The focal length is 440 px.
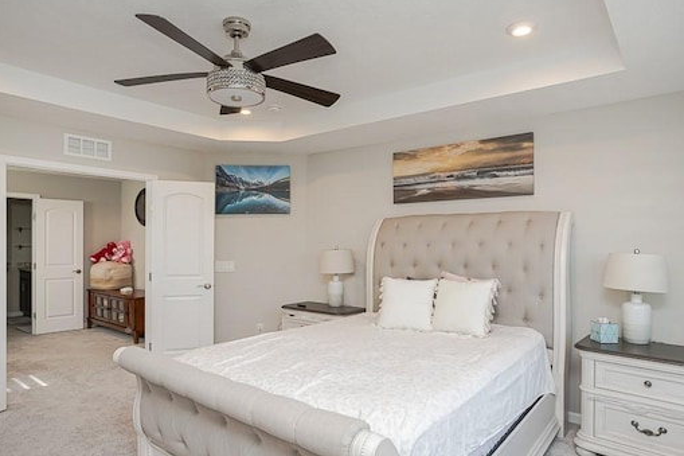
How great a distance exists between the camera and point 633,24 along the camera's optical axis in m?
2.08

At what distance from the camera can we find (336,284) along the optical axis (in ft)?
14.7

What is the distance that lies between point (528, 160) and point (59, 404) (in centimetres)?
432

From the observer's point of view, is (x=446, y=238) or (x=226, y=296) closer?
(x=446, y=238)

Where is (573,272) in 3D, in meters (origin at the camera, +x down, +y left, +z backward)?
(0.34, -1.76, -3.33)

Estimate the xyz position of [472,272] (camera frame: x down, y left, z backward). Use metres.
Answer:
(0.36, -1.05, -3.52)

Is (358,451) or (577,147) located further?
(577,147)

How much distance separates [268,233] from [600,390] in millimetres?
3530

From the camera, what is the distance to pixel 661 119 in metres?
3.01

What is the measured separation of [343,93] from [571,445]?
10.2 feet

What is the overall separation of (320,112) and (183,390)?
117 inches

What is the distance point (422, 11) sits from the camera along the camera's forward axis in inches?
94.8

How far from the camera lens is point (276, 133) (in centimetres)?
455

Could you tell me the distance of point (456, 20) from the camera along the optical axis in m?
2.50

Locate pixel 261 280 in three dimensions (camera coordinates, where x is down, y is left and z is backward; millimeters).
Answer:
(614, 936, -5035)

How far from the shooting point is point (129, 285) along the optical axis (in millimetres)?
6846

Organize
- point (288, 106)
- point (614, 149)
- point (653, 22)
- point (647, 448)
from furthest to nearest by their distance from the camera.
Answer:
point (288, 106) → point (614, 149) → point (647, 448) → point (653, 22)

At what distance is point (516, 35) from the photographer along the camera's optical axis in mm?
2660

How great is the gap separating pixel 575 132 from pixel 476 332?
1.72 meters

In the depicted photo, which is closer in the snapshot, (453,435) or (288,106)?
(453,435)

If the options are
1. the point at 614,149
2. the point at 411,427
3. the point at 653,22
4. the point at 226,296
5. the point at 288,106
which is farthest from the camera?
the point at 226,296

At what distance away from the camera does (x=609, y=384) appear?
105 inches

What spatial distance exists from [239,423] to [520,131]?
306 cm
